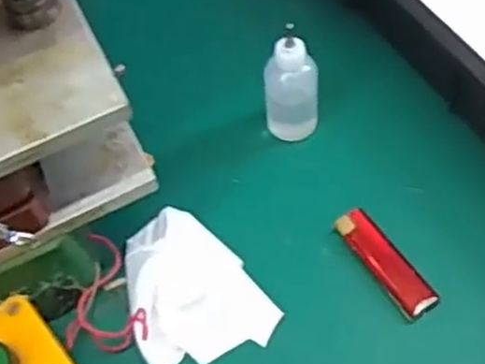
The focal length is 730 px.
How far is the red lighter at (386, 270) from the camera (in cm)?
46.9
